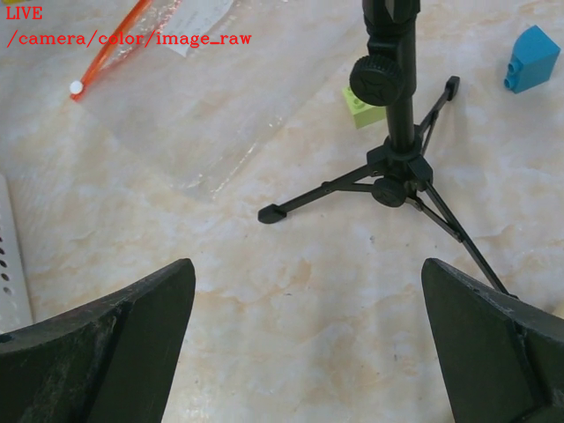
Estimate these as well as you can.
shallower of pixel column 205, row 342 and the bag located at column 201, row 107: Pixel column 205, row 342
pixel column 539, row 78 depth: 280 mm
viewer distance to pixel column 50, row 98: 486 mm
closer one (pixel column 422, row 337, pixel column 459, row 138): Pixel column 422, row 337
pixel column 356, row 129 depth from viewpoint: 324 mm
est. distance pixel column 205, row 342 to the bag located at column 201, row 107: 232 mm
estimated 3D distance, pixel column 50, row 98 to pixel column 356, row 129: 385 mm
